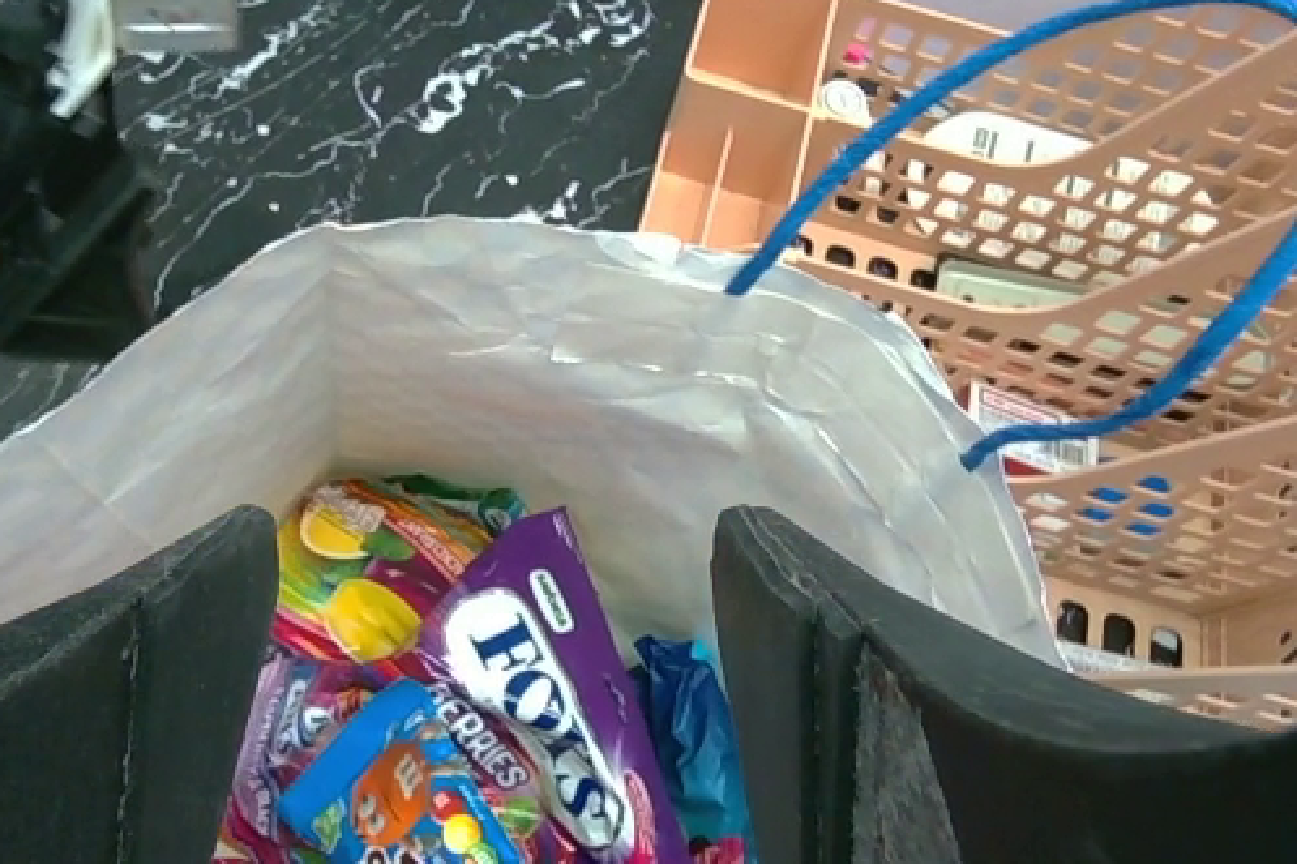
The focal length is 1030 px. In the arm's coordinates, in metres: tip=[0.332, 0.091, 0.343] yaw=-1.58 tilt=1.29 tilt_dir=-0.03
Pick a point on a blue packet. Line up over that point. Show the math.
Blue packet: at (390, 805)
Going straight down, the gripper lands at: (468, 704)
Gap right in the image ~ -0.023 m
Gap up in the image ~ -0.030 m
Image right, in the arm's axes = (cos(yaw), sin(yaw)) = (cos(-1.58), sin(-1.58)) = (-0.009, -1.000)
Image up, in the arm's axes = (-sin(yaw), cos(yaw)) = (1.000, -0.009)
Move = gap right * image right + gap up * image up = -0.023 * (-0.009, -1.000) + (-0.030) * (1.000, -0.009) = (-0.030, 0.023) m
Target = tip + move = (0.332, 0.091) + (-0.030, 0.023) = (0.302, 0.114) m
Length of the move = sqrt((-0.030)**2 + 0.023**2) = 0.038 m
Lined up before the move (within 0.02 m)? 0.038 >= 0.02, so no
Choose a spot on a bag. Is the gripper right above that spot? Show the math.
Bag: at (588, 371)
Going straight down, the gripper lands at: (468, 704)
Gap right in the image ~ 0.029 m
Gap up in the image ~ 0.077 m
Image right, in the arm's axes = (cos(yaw), sin(yaw)) = (cos(-1.58), sin(-1.58)) = (-0.009, -1.000)
Image up, in the arm's axes = (-sin(yaw), cos(yaw)) = (1.000, -0.009)
Move = gap right * image right + gap up * image up = 0.029 * (-0.009, -1.000) + 0.077 * (1.000, -0.009) = (0.077, -0.030) m
Target = tip + move = (0.332, 0.091) + (0.077, -0.030) = (0.409, 0.061) m
Length of the move = sqrt(0.077**2 + (-0.030)**2) = 0.083 m
Lined up (within 0.02 m)? 0.083 >= 0.02, so no
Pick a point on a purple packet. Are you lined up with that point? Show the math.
Purple packet: at (518, 635)
Going straight down, the gripper lands at: (468, 704)
Gap right in the image ~ 0.016 m
Gap up in the image ~ 0.022 m
Image right, in the arm's axes = (cos(yaw), sin(yaw)) = (cos(-1.58), sin(-1.58)) = (-0.009, -1.000)
Image up, in the arm's axes = (-sin(yaw), cos(yaw)) = (1.000, -0.009)
Move = gap right * image right + gap up * image up = 0.016 * (-0.009, -1.000) + 0.022 * (1.000, -0.009) = (0.022, -0.016) m
Target = tip + move = (0.332, 0.091) + (0.022, -0.016) = (0.354, 0.075) m
Length of the move = sqrt(0.022**2 + (-0.016)**2) = 0.027 m
Lined up (within 0.02 m)? 0.027 >= 0.02, so no
